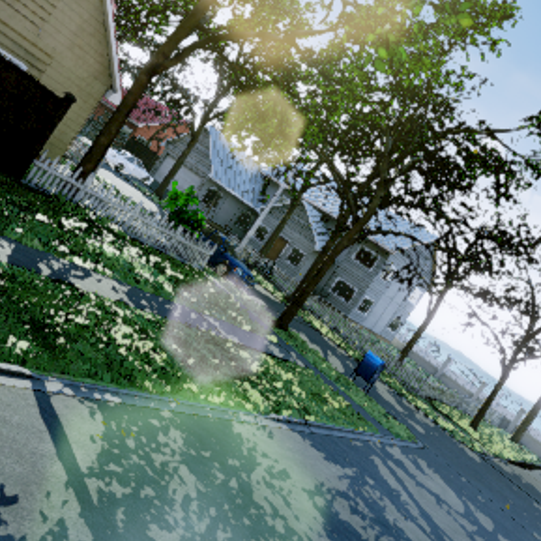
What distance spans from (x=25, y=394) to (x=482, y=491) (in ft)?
52.5

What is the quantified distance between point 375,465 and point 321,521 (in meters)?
5.04

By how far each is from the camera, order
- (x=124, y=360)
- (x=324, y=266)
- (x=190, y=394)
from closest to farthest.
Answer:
(x=124, y=360) < (x=190, y=394) < (x=324, y=266)

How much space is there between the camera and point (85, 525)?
5.05 m

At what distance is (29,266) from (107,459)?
4512mm

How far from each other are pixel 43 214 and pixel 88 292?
11.4 feet

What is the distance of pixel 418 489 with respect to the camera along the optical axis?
13.7 meters

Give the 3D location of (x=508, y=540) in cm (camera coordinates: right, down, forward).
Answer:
(550, 620, 1495)

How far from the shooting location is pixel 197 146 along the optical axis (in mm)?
46656

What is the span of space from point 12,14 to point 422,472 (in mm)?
16233

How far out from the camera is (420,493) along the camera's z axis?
13514 millimetres

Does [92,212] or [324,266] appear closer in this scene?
[92,212]

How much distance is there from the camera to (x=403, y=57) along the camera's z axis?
167 inches

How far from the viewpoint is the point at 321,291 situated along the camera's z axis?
1850 inches

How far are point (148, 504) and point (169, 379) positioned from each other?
11.3 feet

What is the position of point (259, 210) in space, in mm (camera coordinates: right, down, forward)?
(-1018, -4993, 47873)

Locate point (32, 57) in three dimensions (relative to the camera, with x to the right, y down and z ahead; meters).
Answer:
(-6.98, -6.27, 16.68)

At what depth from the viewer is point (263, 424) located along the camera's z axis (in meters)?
10.8

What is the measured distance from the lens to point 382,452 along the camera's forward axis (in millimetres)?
14826

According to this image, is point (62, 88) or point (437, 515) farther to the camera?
point (62, 88)

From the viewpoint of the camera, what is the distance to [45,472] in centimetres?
531

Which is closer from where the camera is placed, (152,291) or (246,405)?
(246,405)

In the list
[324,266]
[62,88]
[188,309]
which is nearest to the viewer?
[188,309]
